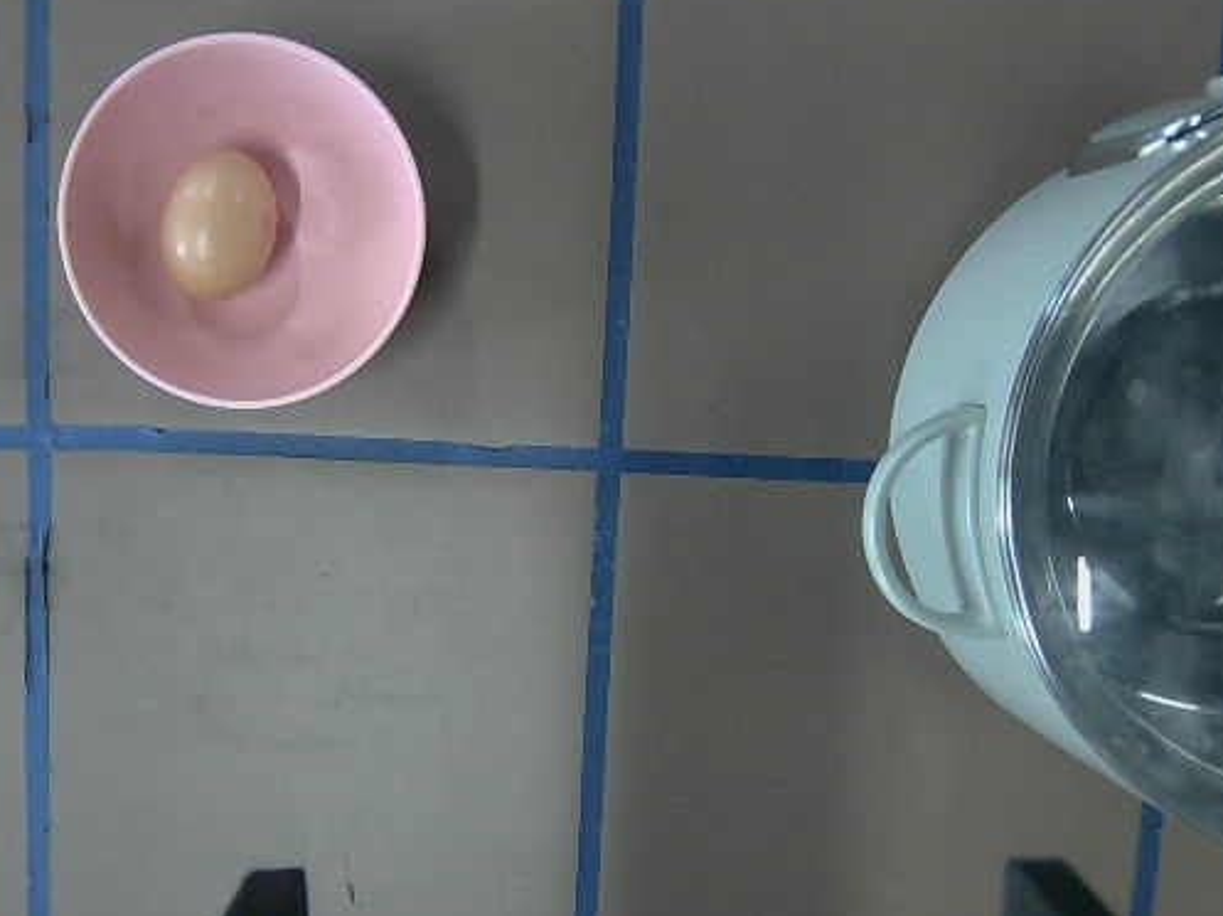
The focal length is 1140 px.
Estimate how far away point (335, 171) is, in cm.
45.6
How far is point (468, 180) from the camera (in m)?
0.466
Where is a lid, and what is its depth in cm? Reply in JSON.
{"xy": [1172, 434], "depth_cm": 42.4}
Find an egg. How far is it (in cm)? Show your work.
Position in the image: (220, 212)
Edge pixels: (219, 151), (219, 299)
Size in pixels = 299 − 151 = 148 px
Real size ≈ 5.7 cm
Depth = focal length × real size / size in pixels = 1140 × 5.7 / 148 = 43.9 cm
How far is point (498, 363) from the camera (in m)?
0.473
